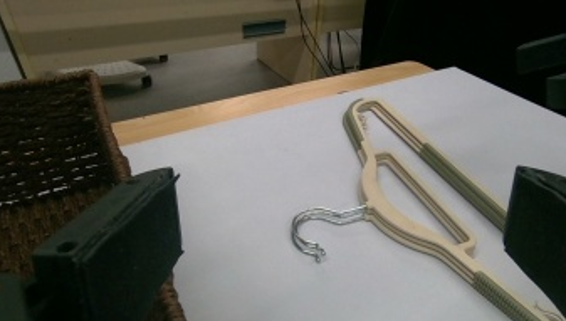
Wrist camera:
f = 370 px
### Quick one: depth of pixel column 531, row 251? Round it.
Approx. 3 inches.

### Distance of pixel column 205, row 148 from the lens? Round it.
Approx. 17 inches.

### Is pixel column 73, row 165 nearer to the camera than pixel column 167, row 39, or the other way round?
Pixel column 73, row 165.

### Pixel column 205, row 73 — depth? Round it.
Approx. 81 inches.

